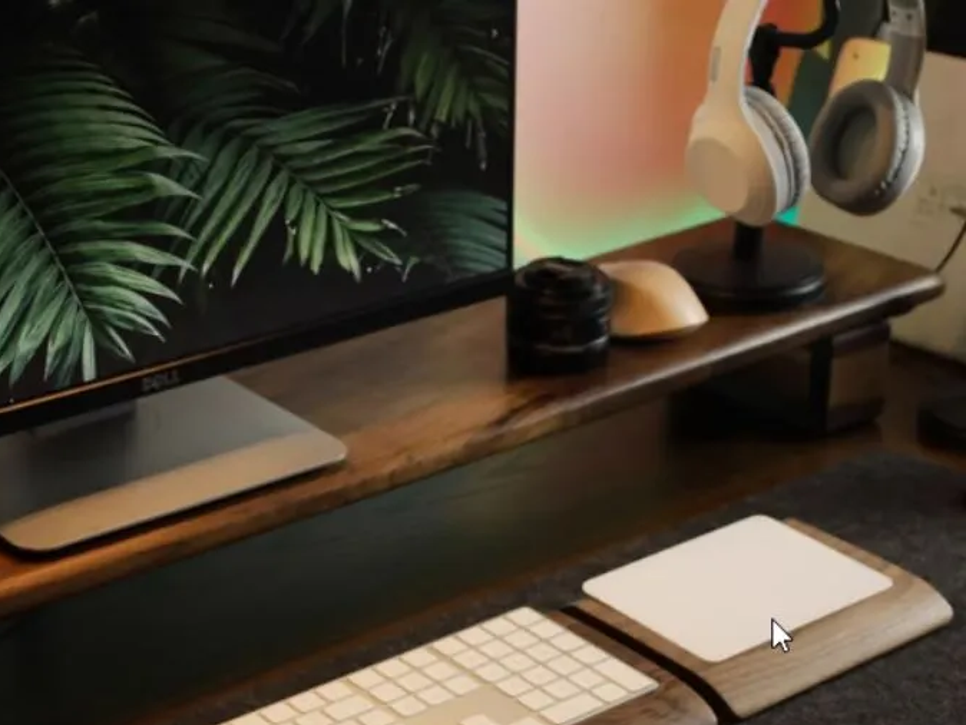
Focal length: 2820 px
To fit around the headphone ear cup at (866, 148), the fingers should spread 8 cm.
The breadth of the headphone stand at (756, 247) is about 10 cm.
